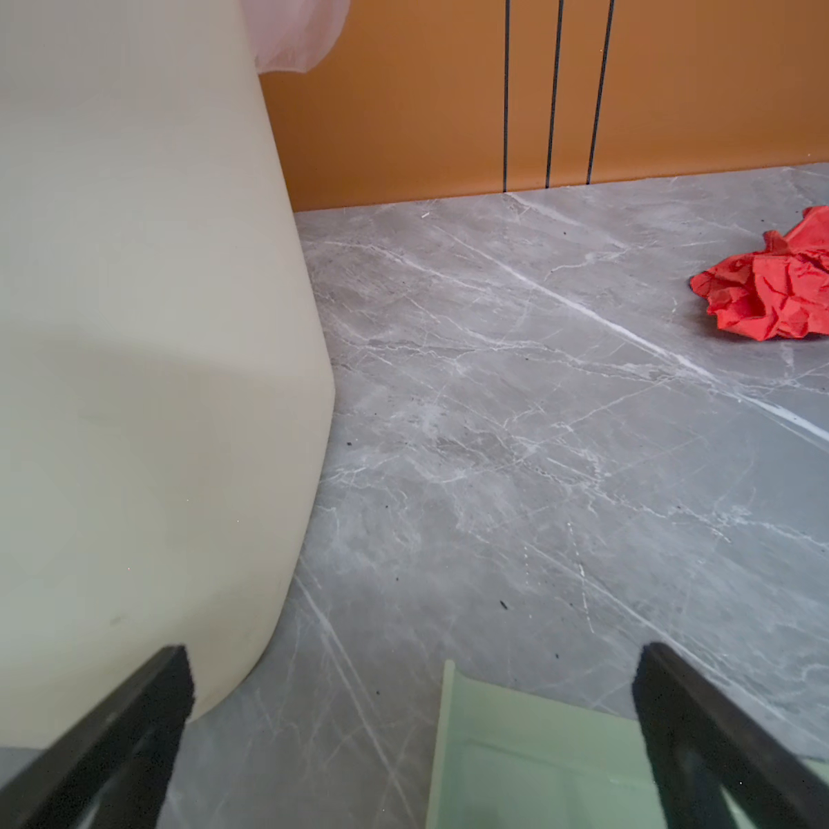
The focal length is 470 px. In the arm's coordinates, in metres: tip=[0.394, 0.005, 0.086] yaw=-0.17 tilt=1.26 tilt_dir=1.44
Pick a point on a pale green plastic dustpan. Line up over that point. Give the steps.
Pale green plastic dustpan: pixel (521, 754)
Going straight down, the gripper lands at: (433, 751)
Offset right in the image ≈ 0.026 m
Offset up in the image ≈ 0.000 m
Image right, in the arm's axes = (cos(yaw), sin(yaw)) = (cos(-0.17), sin(-0.17)) = (0.986, -0.169)
Image up, in the arm's axes = (-sin(yaw), cos(yaw)) = (0.169, 0.986)
Move = offset right × image right + offset up × image up = 0.026 × (0.986, -0.169) + 0.000 × (0.169, 0.986) = (0.026, -0.004) m
New position = tip + move = (0.394, 0.005) + (0.026, -0.004) = (0.420, 0.001) m
Length of the move = √(0.026² + (-0.004)²) = 0.026 m
Lined up already (within 0.02 m)? 0.026 ≥ 0.02, so no
